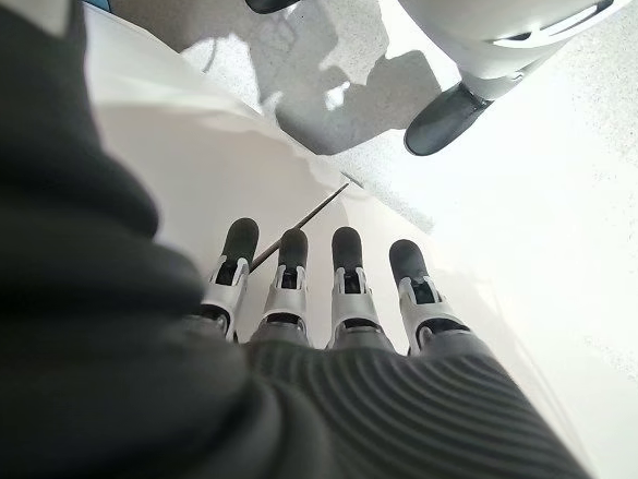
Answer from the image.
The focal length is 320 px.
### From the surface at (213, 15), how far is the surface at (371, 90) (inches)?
10.9 in

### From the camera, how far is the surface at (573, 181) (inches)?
20.2 in

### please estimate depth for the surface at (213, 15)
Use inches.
19.9 in

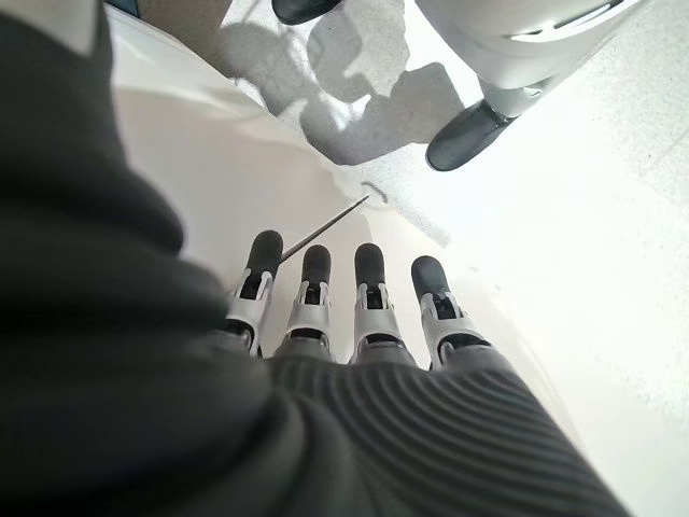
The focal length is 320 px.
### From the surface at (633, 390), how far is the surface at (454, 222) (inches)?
15.0 in

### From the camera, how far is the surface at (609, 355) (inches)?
19.6 in

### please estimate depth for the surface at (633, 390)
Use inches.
19.4 in

